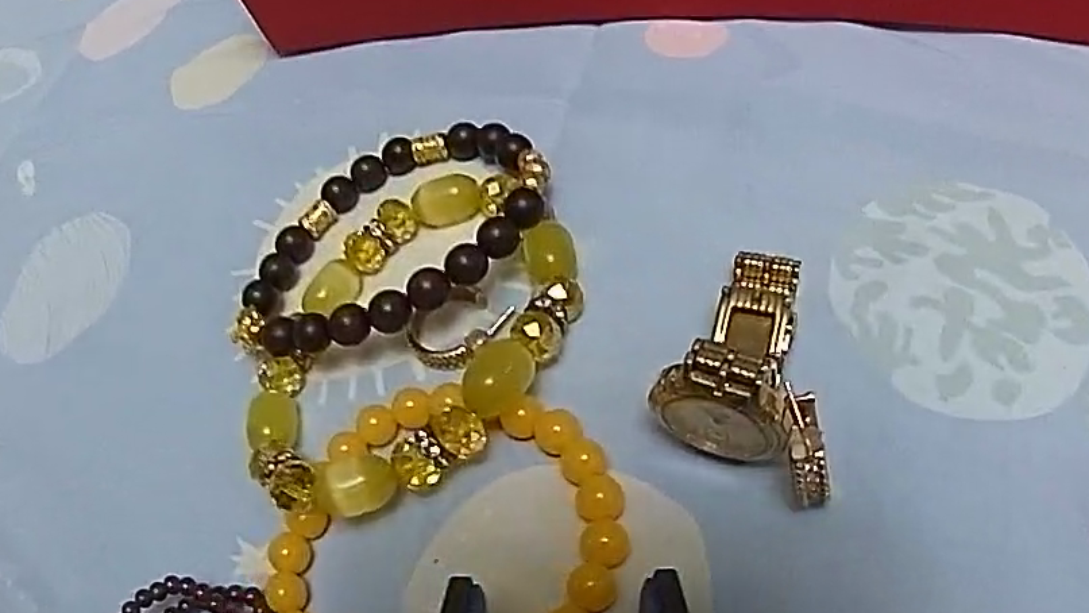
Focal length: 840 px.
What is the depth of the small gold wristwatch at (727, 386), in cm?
13.1
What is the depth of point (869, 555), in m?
0.122
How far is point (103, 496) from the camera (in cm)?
15.9
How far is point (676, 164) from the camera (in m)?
0.163
